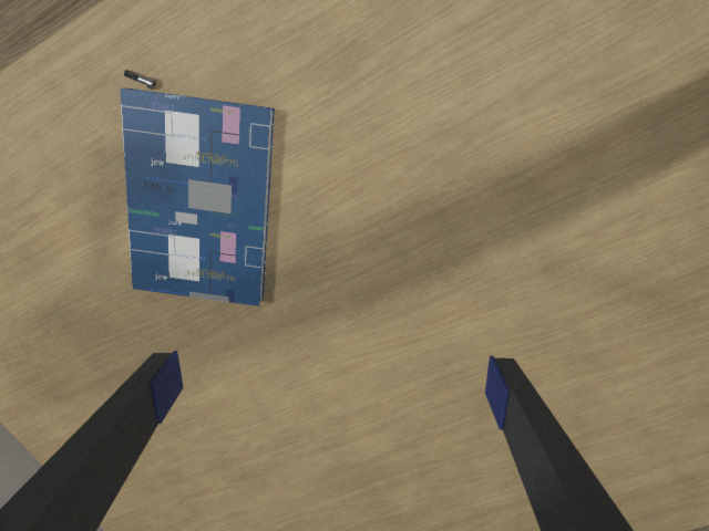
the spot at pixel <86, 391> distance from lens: 51 cm
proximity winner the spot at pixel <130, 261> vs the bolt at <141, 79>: the bolt at <141, 79>
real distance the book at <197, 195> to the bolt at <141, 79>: 10 cm
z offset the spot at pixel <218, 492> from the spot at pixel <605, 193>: 16 cm
